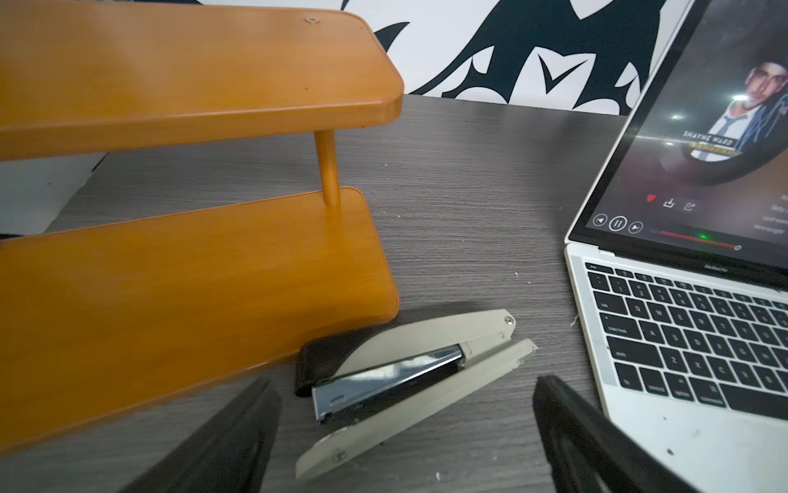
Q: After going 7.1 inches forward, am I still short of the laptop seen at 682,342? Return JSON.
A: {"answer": false}
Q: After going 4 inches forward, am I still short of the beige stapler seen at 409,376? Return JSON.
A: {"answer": false}
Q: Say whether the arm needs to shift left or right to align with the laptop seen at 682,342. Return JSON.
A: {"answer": "right"}
